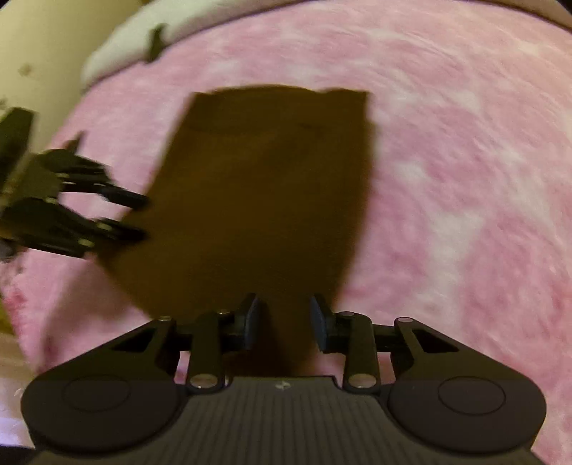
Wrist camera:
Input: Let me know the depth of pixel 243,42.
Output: It's roughly 43.7 centimeters from the lens.
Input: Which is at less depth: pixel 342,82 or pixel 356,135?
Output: That would be pixel 356,135.
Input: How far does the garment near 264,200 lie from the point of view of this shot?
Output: Somewhere near 21.7 centimeters.
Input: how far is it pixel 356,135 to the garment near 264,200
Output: roughly 10.9 centimeters
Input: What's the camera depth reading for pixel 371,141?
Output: 23.3 centimeters.
